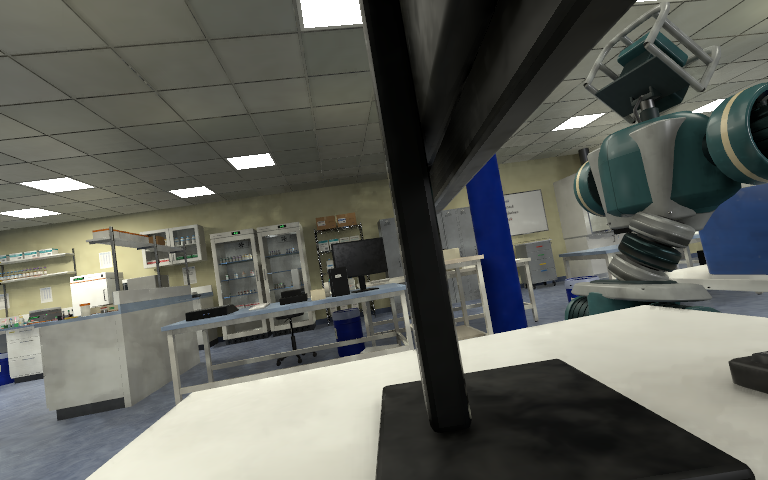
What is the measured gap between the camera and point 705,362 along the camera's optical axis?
14.20 inches

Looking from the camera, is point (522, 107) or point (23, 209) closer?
point (522, 107)

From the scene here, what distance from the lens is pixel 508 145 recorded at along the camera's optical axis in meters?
6.74

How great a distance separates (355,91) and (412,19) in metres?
3.78

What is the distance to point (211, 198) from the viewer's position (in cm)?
707.6

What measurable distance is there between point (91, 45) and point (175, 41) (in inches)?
20.21

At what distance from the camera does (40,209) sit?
19.764 feet

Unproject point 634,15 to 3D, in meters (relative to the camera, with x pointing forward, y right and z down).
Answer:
(3.225, 2.108, -1.889)

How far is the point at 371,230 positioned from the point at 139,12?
223.11 inches

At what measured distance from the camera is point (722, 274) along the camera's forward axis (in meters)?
1.21

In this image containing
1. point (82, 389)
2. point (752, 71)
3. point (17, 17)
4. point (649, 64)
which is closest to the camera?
point (649, 64)

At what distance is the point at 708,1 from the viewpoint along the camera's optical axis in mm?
3195

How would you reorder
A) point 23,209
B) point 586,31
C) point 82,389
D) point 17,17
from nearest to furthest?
point 586,31, point 17,17, point 82,389, point 23,209

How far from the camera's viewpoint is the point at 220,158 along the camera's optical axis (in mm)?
5051

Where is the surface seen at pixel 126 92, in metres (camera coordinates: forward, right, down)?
(3.140, -2.110, -1.208)

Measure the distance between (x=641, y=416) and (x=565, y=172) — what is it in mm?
9044

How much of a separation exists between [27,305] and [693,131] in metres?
9.40

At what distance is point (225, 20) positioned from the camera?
8.178 ft

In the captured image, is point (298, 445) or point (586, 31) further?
point (298, 445)

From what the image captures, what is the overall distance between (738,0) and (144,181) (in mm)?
6917

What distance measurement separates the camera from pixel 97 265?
278.13 inches

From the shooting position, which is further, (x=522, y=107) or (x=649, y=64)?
(x=649, y=64)

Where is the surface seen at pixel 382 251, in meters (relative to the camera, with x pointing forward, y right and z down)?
(3.595, -0.014, 0.108)
